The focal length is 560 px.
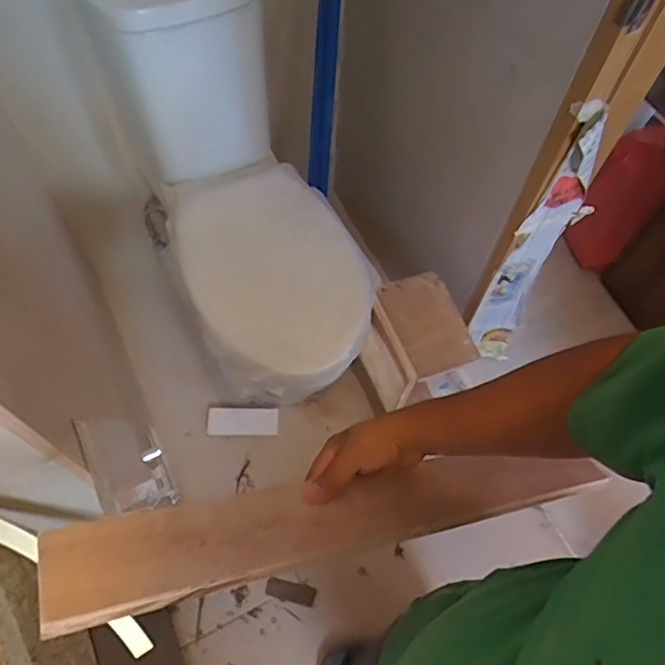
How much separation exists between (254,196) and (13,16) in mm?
599

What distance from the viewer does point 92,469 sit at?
2.067ft

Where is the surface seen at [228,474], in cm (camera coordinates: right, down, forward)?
(-26.1, 35.9, 140.5)

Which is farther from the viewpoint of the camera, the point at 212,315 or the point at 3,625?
the point at 212,315

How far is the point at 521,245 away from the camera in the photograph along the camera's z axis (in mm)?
1111

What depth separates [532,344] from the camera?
1443mm

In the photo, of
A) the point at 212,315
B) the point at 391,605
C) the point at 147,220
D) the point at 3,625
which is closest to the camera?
the point at 3,625

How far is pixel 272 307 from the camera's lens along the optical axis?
1177 millimetres

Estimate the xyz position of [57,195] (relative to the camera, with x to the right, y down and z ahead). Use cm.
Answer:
(-71.4, -35.5, 144.9)

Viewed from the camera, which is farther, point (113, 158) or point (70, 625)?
point (113, 158)

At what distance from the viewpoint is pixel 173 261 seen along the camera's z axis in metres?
1.217

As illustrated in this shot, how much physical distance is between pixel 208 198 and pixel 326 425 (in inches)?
25.40

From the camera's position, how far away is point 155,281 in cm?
167.2

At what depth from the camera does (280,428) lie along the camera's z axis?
1.447 meters

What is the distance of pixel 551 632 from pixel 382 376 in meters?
1.061

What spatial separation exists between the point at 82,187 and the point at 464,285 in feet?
3.519

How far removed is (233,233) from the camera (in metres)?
1.200

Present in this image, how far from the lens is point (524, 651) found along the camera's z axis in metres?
0.253

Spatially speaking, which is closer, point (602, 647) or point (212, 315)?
point (602, 647)

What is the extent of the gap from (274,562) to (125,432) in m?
0.332

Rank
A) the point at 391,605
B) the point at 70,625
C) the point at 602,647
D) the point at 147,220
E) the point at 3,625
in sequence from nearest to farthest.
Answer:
the point at 602,647
the point at 70,625
the point at 3,625
the point at 391,605
the point at 147,220

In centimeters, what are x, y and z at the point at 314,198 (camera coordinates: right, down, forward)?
(-4.1, -30.4, 126.8)

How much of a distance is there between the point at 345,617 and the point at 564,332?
948 millimetres
